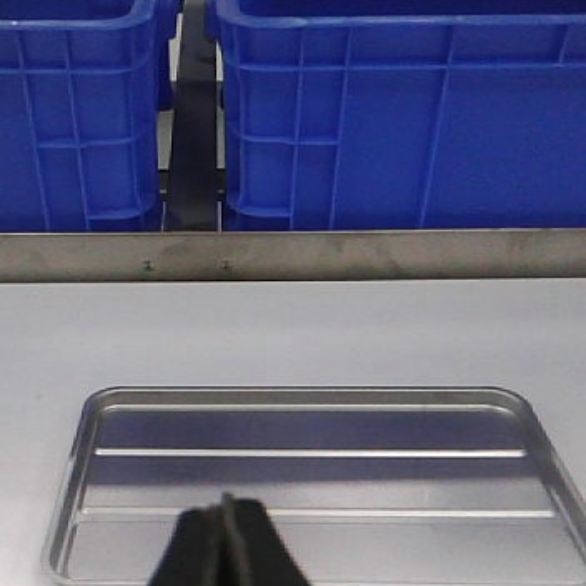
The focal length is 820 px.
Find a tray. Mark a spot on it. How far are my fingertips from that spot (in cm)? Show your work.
Where the fingertips would meet: at (229, 567), depth ~ 11.7 cm
Tray: at (400, 493), depth ~ 38.9 cm
Forward = object depth - fingertip depth = 38.9 - 11.7 = 27.2 cm
Right of the fingertips ~ 8.8 cm
Down from the fingertips ~ 4.0 cm
Distance = sqrt(forward**2 + right**2 + down**2) = sqrt(27.2**2 + 8.8**2 + 4.0**2) = 28.9 cm
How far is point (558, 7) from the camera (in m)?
0.799
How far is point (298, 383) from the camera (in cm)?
47.8
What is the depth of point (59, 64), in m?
0.518
